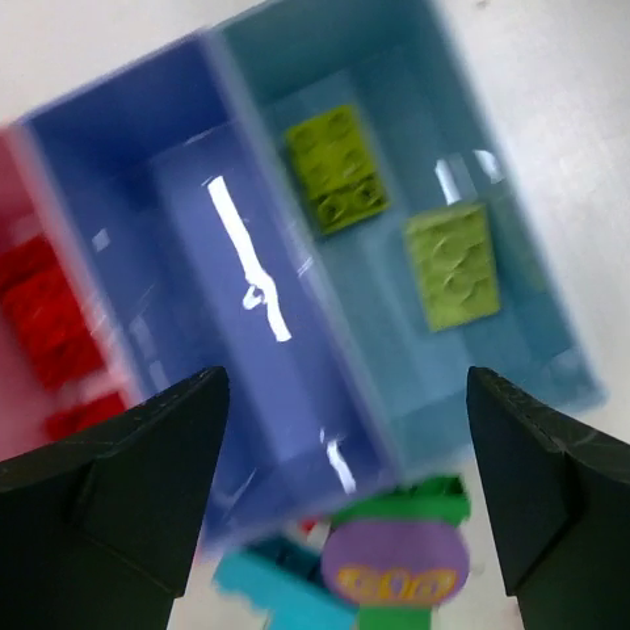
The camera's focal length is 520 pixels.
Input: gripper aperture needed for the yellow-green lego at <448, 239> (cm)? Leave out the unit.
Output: 3.3
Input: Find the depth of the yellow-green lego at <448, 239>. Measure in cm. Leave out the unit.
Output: 21.6
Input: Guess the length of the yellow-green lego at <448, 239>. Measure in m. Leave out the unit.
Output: 0.049
